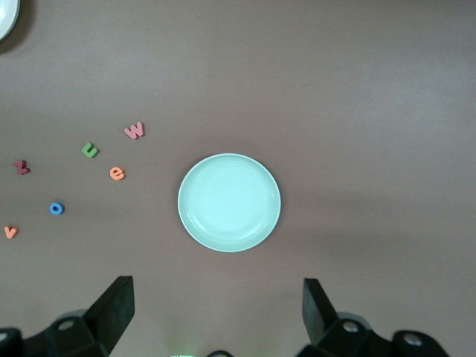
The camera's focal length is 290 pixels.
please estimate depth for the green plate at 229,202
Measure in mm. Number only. 573
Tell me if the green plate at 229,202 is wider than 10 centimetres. Yes
